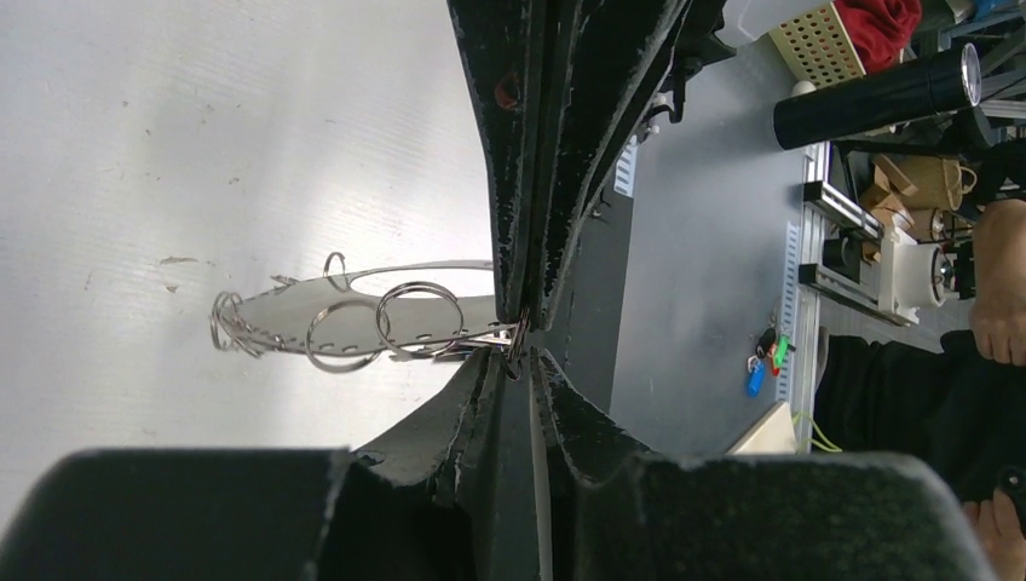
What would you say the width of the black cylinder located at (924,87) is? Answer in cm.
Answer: 6 centimetres
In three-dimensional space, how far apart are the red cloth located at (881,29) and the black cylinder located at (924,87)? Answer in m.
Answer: 0.19 metres
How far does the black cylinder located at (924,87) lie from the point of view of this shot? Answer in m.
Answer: 0.60 metres
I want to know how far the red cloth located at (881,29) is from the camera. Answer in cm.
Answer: 73 centimetres
